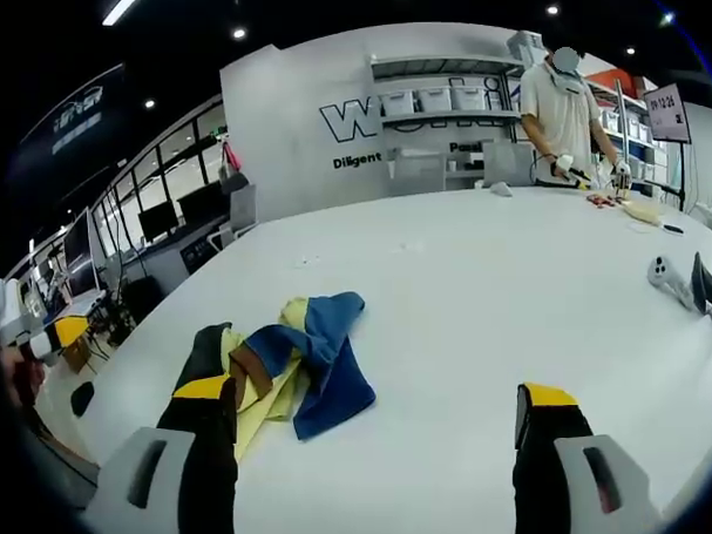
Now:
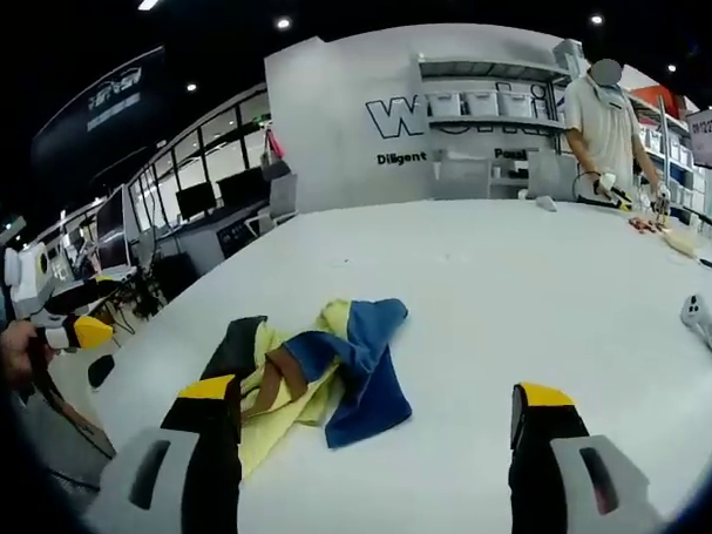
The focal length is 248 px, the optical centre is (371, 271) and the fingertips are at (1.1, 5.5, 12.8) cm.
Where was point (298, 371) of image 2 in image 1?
[261, 367]
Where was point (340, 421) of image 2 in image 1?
[307, 412]
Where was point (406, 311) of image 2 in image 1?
[363, 303]
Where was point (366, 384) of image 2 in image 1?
[328, 374]
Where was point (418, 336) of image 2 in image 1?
[377, 326]
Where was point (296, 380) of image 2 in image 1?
[260, 377]
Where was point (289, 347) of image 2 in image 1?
[249, 345]
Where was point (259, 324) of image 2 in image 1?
[224, 330]
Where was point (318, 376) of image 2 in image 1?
[280, 370]
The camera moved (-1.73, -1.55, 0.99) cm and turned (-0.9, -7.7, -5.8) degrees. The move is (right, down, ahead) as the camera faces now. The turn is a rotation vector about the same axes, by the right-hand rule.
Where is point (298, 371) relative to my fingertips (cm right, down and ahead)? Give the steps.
In image 1: (261, 367)
Lens distortion: too large to triangulate
Estimated depth: about 21.6 cm
Right of the camera: about -6.9 cm
Down from the camera: about 9.5 cm
Offset = (right, down, depth) - fingertips = (-6.9, 9.5, 21.6) - (1.1, 5.5, 12.8) = (-8.0, 4.0, 8.8) cm
Between the fingers? no
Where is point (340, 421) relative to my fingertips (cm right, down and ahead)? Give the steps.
In image 1: (307, 412)
Lens distortion: too large to triangulate
Estimated depth: about 20.5 cm
Right of the camera: about -2.9 cm
Down from the camera: about 14.4 cm
Offset = (right, down, depth) - fingertips = (-2.9, 14.4, 20.5) - (1.1, 5.5, 12.8) = (-4.0, 8.9, 7.7) cm
Between the fingers? no
